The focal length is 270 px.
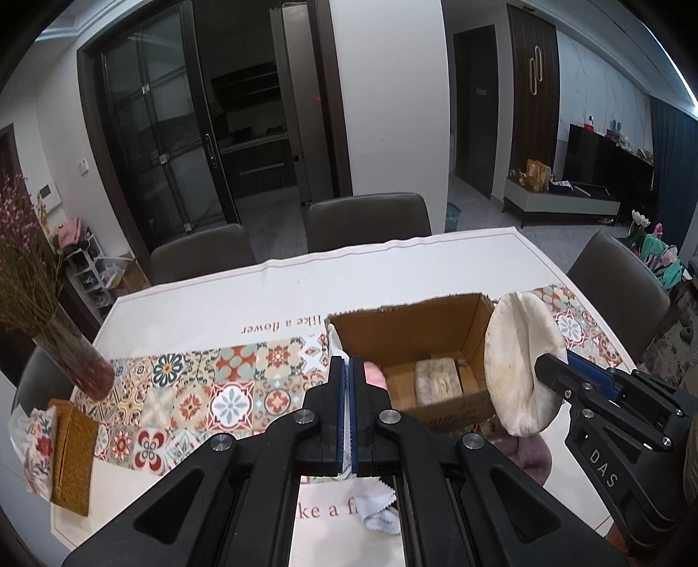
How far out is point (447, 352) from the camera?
456 mm

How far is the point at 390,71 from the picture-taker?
100.3 centimetres

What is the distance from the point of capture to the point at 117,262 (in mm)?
1365

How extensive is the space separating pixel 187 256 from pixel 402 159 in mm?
1227

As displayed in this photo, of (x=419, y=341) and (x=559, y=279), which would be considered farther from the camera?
(x=559, y=279)

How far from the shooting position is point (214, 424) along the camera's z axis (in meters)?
0.406

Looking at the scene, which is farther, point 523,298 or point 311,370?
point 311,370

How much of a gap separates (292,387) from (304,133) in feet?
4.886

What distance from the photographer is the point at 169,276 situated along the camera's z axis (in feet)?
2.471

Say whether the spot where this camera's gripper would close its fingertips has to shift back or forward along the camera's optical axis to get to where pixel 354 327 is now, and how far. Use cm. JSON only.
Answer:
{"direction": "forward", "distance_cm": 24.9}

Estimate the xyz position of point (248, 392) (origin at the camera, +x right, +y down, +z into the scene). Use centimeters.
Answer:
(-18.1, 17.8, 45.5)

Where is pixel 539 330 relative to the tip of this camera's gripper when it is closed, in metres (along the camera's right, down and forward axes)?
(0.131, -0.012, 0.016)

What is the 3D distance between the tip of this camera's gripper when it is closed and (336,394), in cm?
3.7

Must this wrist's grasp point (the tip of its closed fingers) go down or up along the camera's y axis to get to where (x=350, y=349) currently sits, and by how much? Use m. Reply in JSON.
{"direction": "down", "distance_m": 0.046}

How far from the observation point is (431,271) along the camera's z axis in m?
0.659

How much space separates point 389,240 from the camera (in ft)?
2.635

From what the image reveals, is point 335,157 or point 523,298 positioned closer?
point 523,298

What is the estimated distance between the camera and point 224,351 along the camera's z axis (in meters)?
0.533

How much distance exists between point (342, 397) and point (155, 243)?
2.134 meters

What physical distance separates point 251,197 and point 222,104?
1455 mm

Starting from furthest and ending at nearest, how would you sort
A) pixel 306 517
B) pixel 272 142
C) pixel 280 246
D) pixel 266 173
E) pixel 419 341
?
pixel 266 173
pixel 272 142
pixel 280 246
pixel 419 341
pixel 306 517

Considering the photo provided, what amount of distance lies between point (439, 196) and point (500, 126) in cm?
159.7

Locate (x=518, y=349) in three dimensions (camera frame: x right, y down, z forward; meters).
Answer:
(0.124, 0.038, 0.162)

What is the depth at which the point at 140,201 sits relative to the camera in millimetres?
1374

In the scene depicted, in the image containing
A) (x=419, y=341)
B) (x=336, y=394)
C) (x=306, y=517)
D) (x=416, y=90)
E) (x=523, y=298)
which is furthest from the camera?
(x=416, y=90)

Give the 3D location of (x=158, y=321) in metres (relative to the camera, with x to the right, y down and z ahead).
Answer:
(-0.534, 0.069, 0.628)

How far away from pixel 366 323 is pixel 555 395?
274 millimetres
